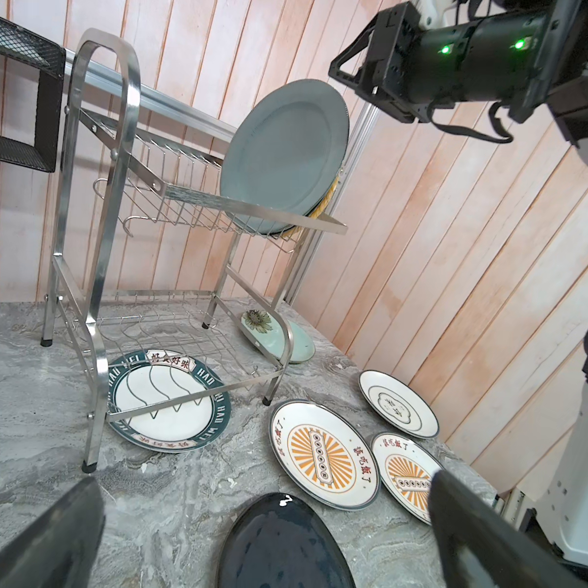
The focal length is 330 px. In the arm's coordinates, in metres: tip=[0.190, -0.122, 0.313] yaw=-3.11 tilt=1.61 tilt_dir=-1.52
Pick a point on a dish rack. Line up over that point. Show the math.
Dish rack: at (164, 188)
Spot straight below the gripper: below the picture
Error right in the picture ≈ -0.094 m
Error up in the picture ≈ 0.223 m
Picture right, in the arm's axes = (cos(yaw), sin(yaw)) = (cos(-3.11), sin(-3.11)) = (-1.000, -0.032)
Picture up, in the arm's axes = (-sin(yaw), cos(yaw)) = (0.032, -1.000)
Move = error right × picture right + error up × picture up = -0.094 × (-1.000, -0.032) + 0.223 × (0.032, -1.000) = (0.101, -0.220) m
Target = tip + move = (0.190, -0.122) + (0.101, -0.220) = (0.291, -0.342) m
Distance to move = √(0.101² + (-0.220)²) = 0.242 m
Lined up to begin with (within 0.02 m)? 0.242 ≥ 0.02, so no
